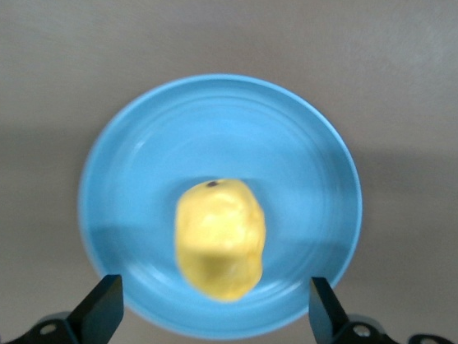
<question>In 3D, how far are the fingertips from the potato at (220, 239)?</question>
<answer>3.8 centimeters</answer>
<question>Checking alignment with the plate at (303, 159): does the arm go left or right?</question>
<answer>right</answer>
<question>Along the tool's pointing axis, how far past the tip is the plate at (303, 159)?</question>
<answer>7.8 centimeters</answer>
